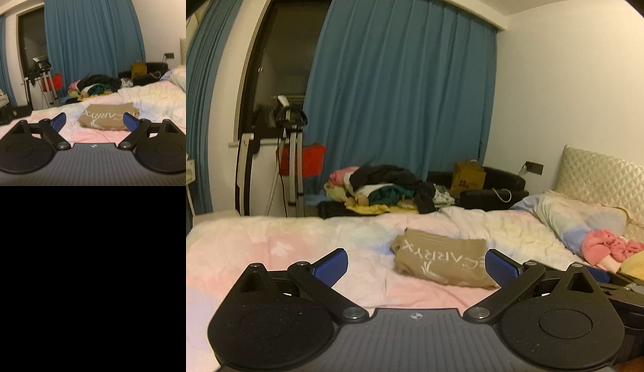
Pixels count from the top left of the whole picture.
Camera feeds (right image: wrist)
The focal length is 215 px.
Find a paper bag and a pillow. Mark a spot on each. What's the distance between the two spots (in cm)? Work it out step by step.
Paper bag: at (468, 177), depth ≈ 190.5 cm
Pillow: at (578, 220), depth ≈ 89.0 cm
Difference across the image ≈ 49.5 cm
Depth difference = 190.5 - 89.0 = 101.5 cm
Distance = sqrt(difference across the image^2 + depth difference^2) = sqrt(49.5^2 + 101.5^2) = 112.9 cm
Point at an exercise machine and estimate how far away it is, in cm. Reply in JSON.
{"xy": [293, 164], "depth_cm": 103.9}
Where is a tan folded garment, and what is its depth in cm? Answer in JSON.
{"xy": [443, 262], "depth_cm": 52.1}
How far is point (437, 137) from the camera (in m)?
1.97
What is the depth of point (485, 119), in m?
2.13
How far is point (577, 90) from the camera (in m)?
1.16
